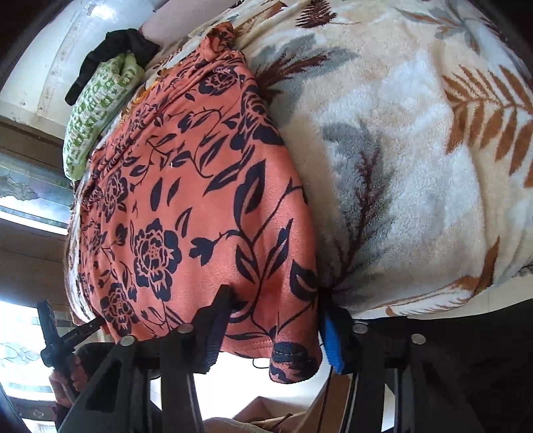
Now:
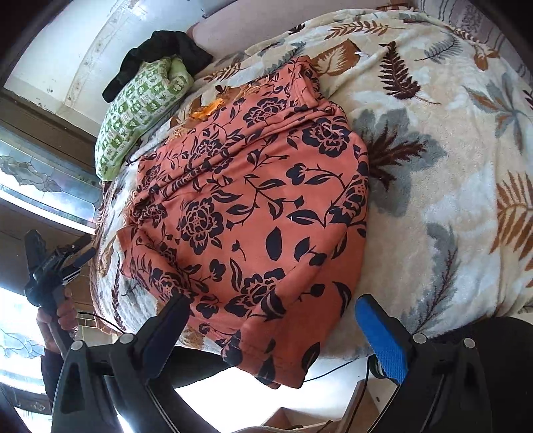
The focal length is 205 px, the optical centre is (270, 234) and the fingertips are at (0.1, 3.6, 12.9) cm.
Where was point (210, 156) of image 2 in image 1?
[132, 131]
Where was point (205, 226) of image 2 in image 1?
[115, 193]
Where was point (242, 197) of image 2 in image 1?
[140, 158]
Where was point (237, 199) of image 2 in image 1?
[137, 160]
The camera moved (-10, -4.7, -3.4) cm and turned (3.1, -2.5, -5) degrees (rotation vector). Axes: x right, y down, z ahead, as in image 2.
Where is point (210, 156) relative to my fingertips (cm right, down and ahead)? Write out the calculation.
Match in image 1: (132, 131)
Lens distortion: too large to triangulate
Depth ≈ 29.4 cm
Right of the camera ≈ -9.4 cm
Down from the camera ≈ -12.3 cm
Offset = (right, down, depth) - fingertips = (-9.4, -12.3, 29.4) - (0.1, 3.6, 12.9) = (-9.5, -15.9, 16.5) cm
If I closed now, would that point be between the fingertips? no
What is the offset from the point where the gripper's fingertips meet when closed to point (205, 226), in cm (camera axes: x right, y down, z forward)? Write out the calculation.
Match in image 1: (115, 193)
Lens distortion: too large to triangulate
Depth ≈ 24.8 cm
Right of the camera ≈ -8.2 cm
Down from the camera ≈ -1.1 cm
Offset = (right, down, depth) - fingertips = (-8.2, -1.1, 24.8) - (0.1, 3.6, 12.9) = (-8.3, -4.7, 11.9) cm
If I closed now, would that point be between the fingertips? no
